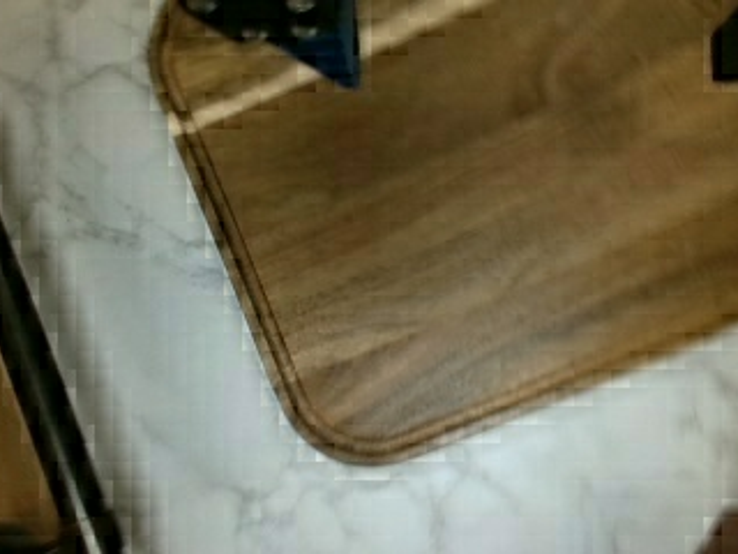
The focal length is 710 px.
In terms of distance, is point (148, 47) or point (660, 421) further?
point (148, 47)

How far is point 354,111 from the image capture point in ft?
1.374

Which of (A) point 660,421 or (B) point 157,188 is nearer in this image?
(A) point 660,421

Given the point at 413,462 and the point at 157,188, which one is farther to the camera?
the point at 157,188

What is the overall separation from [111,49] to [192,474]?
263 millimetres

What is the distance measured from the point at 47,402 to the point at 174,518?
117 millimetres

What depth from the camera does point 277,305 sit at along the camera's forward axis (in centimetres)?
40.7

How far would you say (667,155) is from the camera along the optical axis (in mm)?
402

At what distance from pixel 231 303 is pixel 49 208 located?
0.419ft

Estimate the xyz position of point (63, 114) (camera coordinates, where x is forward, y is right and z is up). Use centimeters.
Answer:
(44.7, -18.9, 10.1)

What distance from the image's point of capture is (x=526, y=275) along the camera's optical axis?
1.308 feet

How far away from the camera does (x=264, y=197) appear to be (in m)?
0.417

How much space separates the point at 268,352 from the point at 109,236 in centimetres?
12.5

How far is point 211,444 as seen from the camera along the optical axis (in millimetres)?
415

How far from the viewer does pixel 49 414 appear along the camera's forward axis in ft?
1.092

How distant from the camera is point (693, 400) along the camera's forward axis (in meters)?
0.398

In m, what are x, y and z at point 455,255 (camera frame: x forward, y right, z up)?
(0.403, 0.049, 0.012)

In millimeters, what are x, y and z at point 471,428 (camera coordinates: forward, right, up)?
(388, 56, -83)

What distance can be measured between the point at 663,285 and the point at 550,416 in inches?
3.83

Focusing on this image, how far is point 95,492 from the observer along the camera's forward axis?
330 mm

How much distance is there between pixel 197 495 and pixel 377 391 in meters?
0.120
